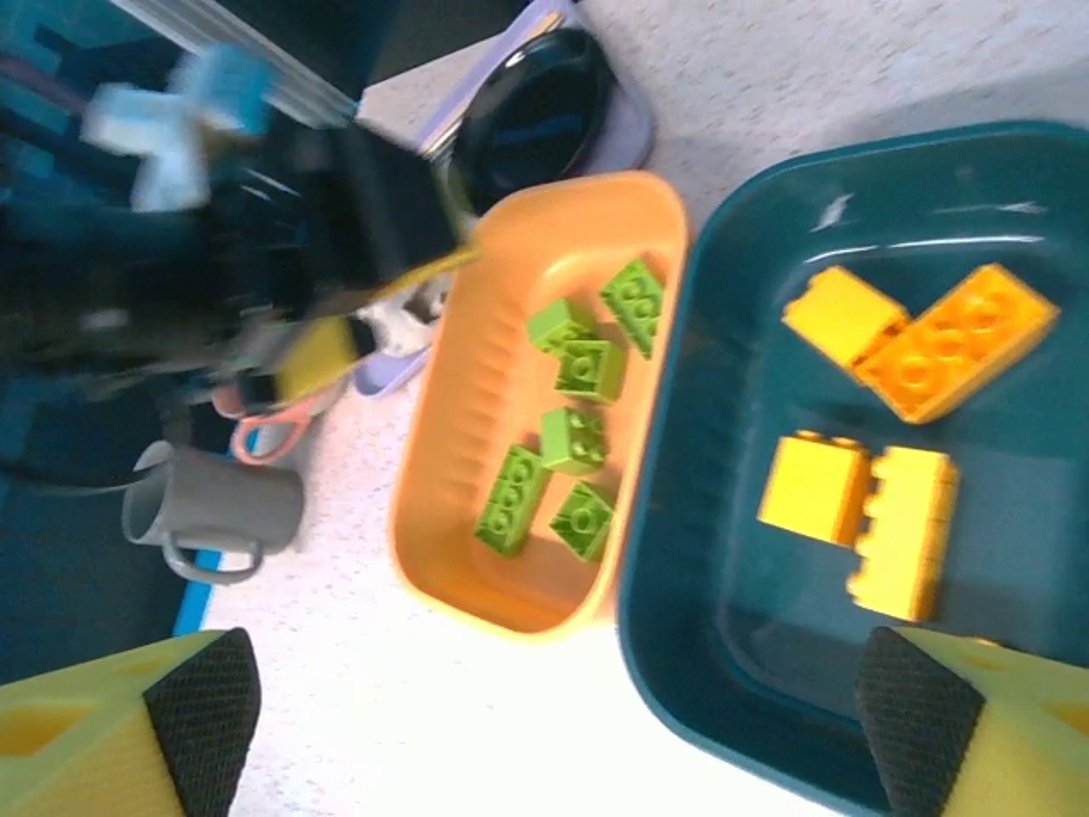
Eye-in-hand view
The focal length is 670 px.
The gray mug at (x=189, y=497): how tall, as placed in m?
~0.112 m.
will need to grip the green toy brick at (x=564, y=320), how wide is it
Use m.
~0.025 m.
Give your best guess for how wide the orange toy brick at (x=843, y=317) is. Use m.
~0.042 m.
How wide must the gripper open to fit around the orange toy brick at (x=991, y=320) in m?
~0.036 m.
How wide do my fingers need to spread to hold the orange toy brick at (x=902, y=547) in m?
~0.029 m.
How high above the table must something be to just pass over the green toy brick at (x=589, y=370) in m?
~0.026 m.
